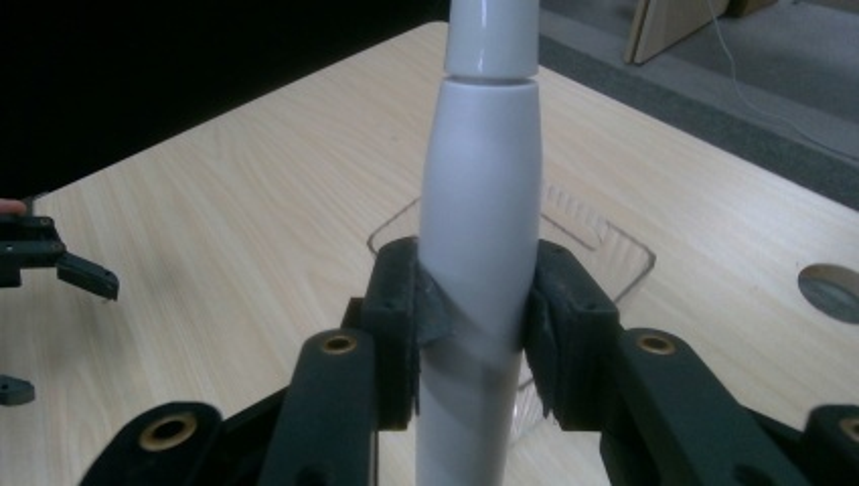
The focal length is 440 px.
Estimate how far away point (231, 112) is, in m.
0.51
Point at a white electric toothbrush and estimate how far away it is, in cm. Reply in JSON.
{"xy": [483, 231], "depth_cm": 8.1}
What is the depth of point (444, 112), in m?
0.08
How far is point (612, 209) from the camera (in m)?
0.36
